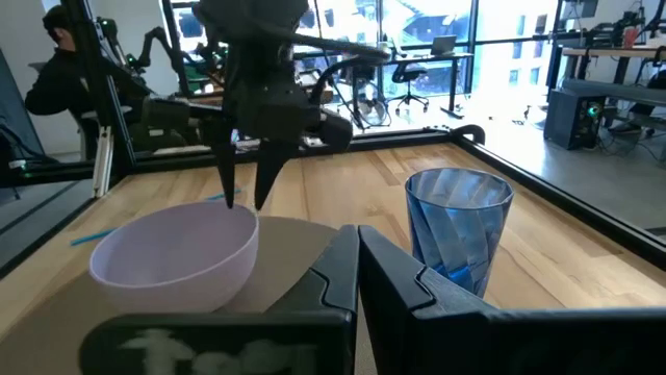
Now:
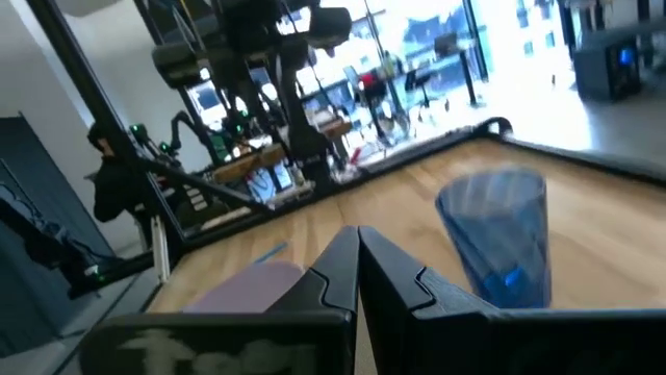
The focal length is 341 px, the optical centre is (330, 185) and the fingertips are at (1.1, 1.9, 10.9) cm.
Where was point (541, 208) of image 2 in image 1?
[503, 213]
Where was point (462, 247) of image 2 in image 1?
[419, 233]
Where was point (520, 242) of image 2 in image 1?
[476, 239]
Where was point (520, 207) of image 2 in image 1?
[485, 207]
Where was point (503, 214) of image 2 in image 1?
[467, 208]
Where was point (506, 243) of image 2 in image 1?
[462, 238]
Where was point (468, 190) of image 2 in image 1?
[439, 180]
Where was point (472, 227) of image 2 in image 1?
[434, 217]
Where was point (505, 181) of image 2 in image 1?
[476, 180]
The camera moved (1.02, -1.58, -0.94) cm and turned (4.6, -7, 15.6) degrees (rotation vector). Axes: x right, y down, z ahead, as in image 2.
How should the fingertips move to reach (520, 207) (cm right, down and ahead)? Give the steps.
Same point in image 1: (485, 207)
Lens distortion: small
Without the rotation = (485, 207) rotated by (-4.6, 7, -15.6) degrees = (543, 185)
Parallax in x = 543 − 520 = 23 px
Pixels from centre = 543 − 330 = 213 px
Depth = (focal length × move right − pixels from centre × move ahead) ÷ parallax = (341 × 1.02 − 213 × (-0.94)) ÷ 23 = (347.82 − (-200.22)) ÷ 23 = 548.04 ÷ 23 = 23.8 cm
Right of the camera ≈ 13.4 cm
Down from the camera ≈ 1.6 cm
From the fingertips = (right, down, depth) − fingertips = (13.4, 1.6, 23.8) − (1.1, 1.9, 10.9) = (12.3, -0.3, 12.9) cm
If I closed now, would that point be between the fingertips? no
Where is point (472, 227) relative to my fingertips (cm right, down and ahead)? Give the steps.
Same point in image 1: (434, 217)
Lens distortion: small, but there's too little parallax to triangulate reliably
Depth ≈ 26.2 cm
Right of the camera = (x − centre x) × depth ÷ focal length = (472 − 330) × 26.2 ÷ 341 = 10.9 cm
Down from the camera = (y − centre y) × depth ÷ focal length = (227 − 185) × 26.2 ÷ 341 = 3.2 cm
From the fingertips = (right, down, depth) − fingertips = (10.9, 3.2, 26.2) − (1.1, 1.9, 10.9) = (9.8, 1.3, 15.3) cm
If I closed now, would that point be between the fingertips? no
